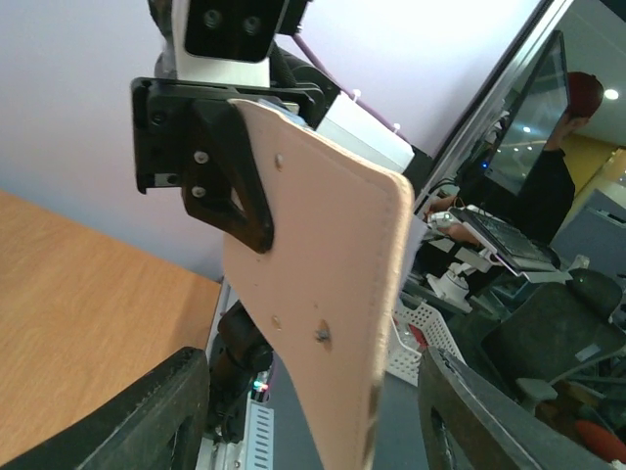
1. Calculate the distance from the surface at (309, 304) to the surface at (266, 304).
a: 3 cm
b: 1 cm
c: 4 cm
c
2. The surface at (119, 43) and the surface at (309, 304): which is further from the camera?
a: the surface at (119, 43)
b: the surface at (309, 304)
a
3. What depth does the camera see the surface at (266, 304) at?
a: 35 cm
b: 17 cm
b
